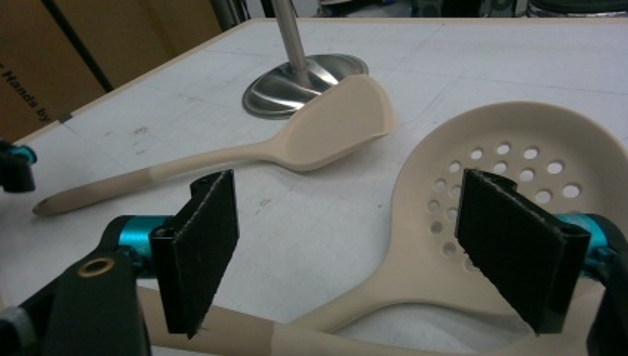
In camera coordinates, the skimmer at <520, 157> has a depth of 150 mm.
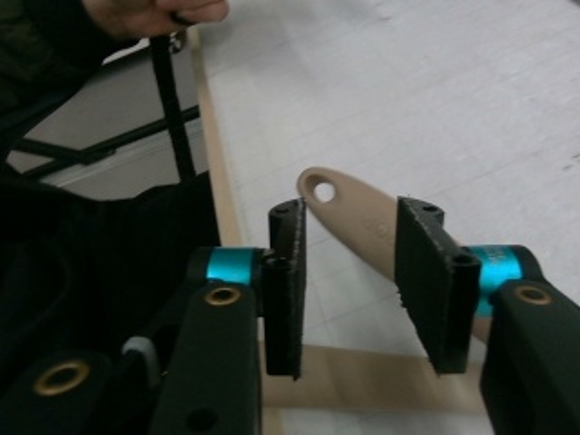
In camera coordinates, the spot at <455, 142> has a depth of 198 mm.
